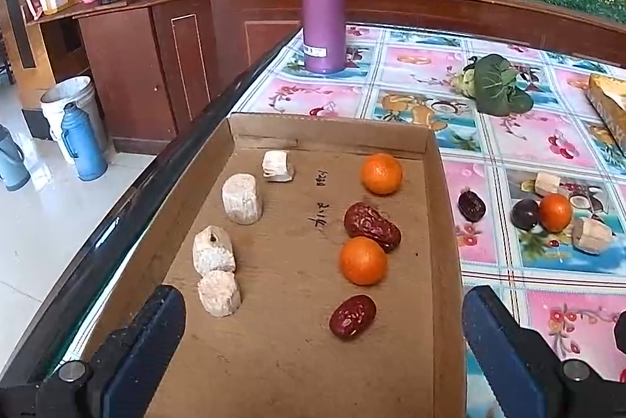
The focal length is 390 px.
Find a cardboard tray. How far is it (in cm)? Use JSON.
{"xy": [261, 389], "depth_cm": 20.1}
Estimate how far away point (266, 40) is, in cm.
144.3
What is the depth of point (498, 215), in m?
0.316
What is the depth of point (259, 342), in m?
0.226
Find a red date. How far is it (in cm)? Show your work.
Pixel: (356, 313)
Edge pixels: (333, 333), (372, 300)
Span in pixels = sqrt((372 - 333)^2 + (333 - 300)^2) = 51 px
Real span ≈ 3.1 cm
Distance from the camera = focal length * real span / span in pixels = 390 * 3.1 / 51 = 23.7 cm
